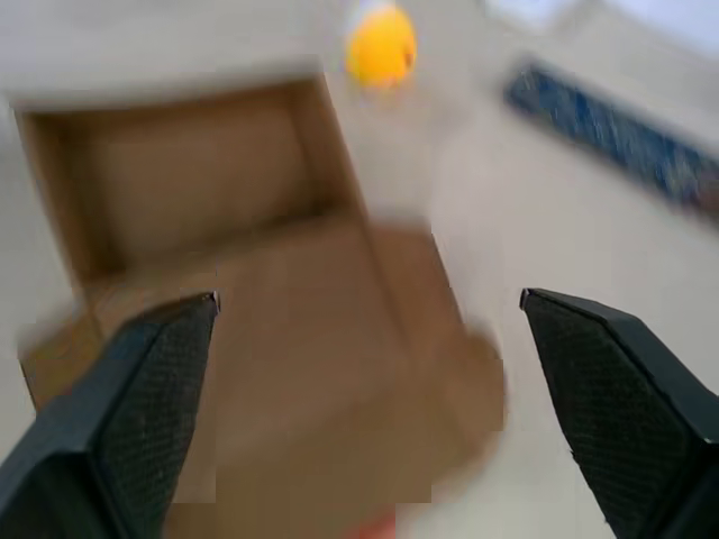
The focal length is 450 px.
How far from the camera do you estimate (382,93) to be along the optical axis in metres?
0.394

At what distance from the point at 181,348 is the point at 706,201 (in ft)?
1.324

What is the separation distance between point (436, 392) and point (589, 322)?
0.525ft

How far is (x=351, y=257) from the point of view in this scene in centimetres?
22.9

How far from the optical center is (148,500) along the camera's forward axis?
2.60 inches

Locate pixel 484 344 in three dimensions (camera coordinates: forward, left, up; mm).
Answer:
(238, -72, -40)

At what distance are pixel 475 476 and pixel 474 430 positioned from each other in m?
0.021

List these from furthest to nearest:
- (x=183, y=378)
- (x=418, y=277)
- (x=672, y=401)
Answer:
(x=418, y=277), (x=183, y=378), (x=672, y=401)

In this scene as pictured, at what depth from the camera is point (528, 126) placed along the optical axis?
0.397m

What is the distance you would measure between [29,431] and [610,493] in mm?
85

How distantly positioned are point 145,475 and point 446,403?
0.181m

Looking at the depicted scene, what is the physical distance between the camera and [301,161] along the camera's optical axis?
0.274 metres

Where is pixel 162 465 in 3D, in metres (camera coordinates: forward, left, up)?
(0.071, 0.030, -0.032)

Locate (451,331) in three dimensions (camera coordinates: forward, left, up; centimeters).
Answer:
(23.5, -5.4, -3.3)

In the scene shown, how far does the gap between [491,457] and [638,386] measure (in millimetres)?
171

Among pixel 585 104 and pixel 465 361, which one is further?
pixel 585 104

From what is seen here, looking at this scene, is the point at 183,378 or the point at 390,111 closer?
the point at 183,378

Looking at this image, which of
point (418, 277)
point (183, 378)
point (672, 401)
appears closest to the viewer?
point (672, 401)

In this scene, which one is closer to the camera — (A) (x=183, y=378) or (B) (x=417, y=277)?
(A) (x=183, y=378)

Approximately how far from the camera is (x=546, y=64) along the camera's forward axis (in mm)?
466

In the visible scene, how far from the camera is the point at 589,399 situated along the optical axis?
75 mm

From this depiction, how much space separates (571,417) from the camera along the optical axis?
8.1 centimetres

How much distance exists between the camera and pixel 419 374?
0.755 ft
